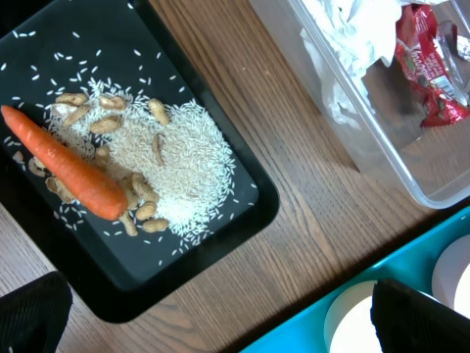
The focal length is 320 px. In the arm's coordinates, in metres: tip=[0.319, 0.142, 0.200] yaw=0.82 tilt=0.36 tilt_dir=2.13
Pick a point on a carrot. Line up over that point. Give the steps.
Carrot: at (98, 192)
Spot straight below the gripper: (201, 190)
Gap right in the picture ≈ -0.084 m
Gap up in the picture ≈ 0.004 m
Picture right, in the arm's axes = (cos(yaw), sin(yaw)) = (cos(0.82), sin(0.82)) = (0.682, 0.731)
Picture up, in the arm's axes = (-sin(yaw), cos(yaw)) = (-0.731, 0.682)
Move = gap right × picture right + gap up × picture up = -0.084 × (0.682, 0.731) + 0.004 × (-0.731, 0.682) = (-0.060, -0.059) m
Target = tip + move = (0.319, 0.142) + (-0.060, -0.059) = (0.259, 0.083) m
Distance to move = √((-0.060)² + (-0.059)²) = 0.084 m
Lined up before moving (within 0.02 m)? 0.084 ≥ 0.02, so no
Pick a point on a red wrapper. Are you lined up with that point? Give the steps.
Red wrapper: at (444, 98)
Spot straight below the gripper: (201, 190)
Gap right in the picture ≈ 0.186 m
Gap up in the picture ≈ 0.079 m
Picture right, in the arm's axes = (cos(yaw), sin(yaw)) = (cos(0.82), sin(0.82)) = (0.682, 0.731)
Picture up, in the arm's axes = (-sin(yaw), cos(yaw)) = (-0.731, 0.682)
Move = gap right × picture right + gap up × picture up = 0.186 × (0.682, 0.731) + 0.079 × (-0.731, 0.682) = (0.069, 0.190) m
Target = tip + move = (0.319, 0.142) + (0.069, 0.190) = (0.388, 0.332) m
Distance to move = √(0.069² + 0.190²) = 0.202 m
Lined up (within 0.02 m)? 0.202 ≥ 0.02, so no
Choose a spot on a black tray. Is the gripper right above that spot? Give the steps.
Black tray: at (119, 292)
Spot straight below the gripper: (201, 190)
Gap right in the picture ≈ -0.077 m
Gap up in the picture ≈ -0.099 m
Picture right, in the arm's axes = (cos(yaw), sin(yaw)) = (cos(0.82), sin(0.82)) = (0.682, 0.731)
Picture up, in the arm's axes = (-sin(yaw), cos(yaw)) = (-0.731, 0.682)
Move = gap right × picture right + gap up × picture up = -0.077 × (0.682, 0.731) + (-0.099) × (-0.731, 0.682) = (0.020, -0.124) m
Target = tip + move = (0.319, 0.142) + (0.020, -0.124) = (0.339, 0.018) m
Distance to move = √(0.020² + (-0.124)²) = 0.126 m
Lined up (within 0.02 m)? 0.126 ≥ 0.02, so no
